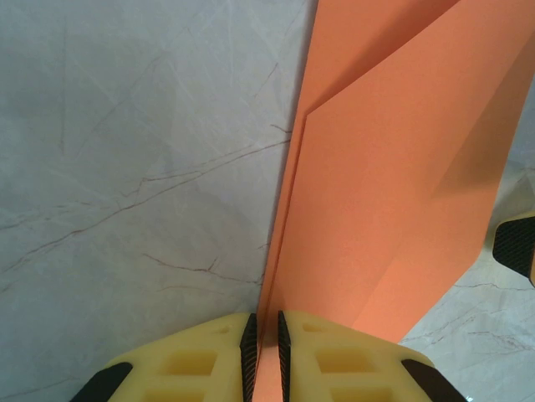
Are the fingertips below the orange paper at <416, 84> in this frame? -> Yes.
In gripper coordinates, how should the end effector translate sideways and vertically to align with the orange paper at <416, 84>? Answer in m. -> Move 0.043 m to the right and 0.062 m up.
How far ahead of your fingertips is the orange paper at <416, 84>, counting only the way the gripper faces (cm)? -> The orange paper at <416, 84> is 2.9 cm ahead.
